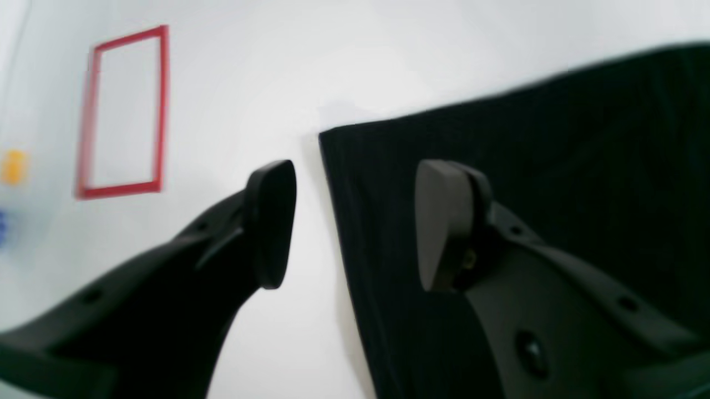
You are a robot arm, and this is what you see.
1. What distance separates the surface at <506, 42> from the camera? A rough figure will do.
~23 cm.
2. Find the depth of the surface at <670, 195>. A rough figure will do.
~19 cm.
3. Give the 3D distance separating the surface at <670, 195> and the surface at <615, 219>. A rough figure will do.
~4 cm.
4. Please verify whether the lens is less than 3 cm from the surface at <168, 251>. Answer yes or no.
No.
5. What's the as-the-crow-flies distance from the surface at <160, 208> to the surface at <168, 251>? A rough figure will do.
~24 cm.
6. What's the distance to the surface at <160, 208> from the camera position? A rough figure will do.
~26 cm.
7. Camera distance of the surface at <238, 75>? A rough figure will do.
~28 cm.
